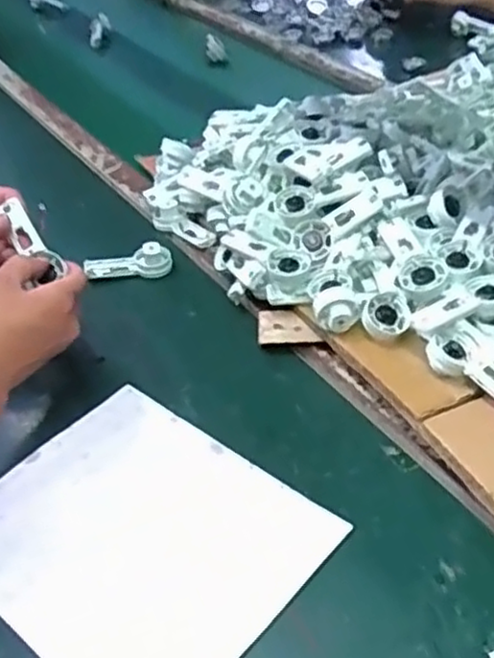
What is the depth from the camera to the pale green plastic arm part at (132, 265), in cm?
74.8
